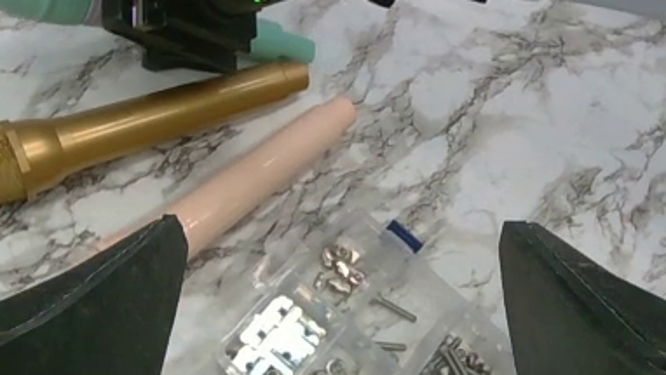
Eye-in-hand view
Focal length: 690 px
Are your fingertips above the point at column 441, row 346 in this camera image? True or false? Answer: true
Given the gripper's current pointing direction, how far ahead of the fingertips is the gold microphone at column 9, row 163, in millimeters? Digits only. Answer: 161
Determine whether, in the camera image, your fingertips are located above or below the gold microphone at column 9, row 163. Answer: below
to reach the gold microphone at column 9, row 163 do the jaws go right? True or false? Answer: false
